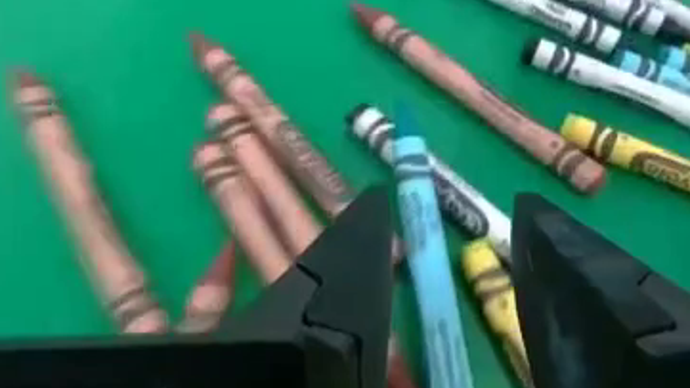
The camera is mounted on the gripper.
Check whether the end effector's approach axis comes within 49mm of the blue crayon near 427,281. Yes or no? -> yes
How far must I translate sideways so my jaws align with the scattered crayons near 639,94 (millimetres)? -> right by 62mm
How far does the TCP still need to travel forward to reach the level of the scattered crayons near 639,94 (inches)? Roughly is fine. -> 3in
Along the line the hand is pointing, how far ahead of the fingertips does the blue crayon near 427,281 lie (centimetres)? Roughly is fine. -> 2cm
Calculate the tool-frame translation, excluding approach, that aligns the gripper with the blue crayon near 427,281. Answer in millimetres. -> left by 3mm, down by 29mm
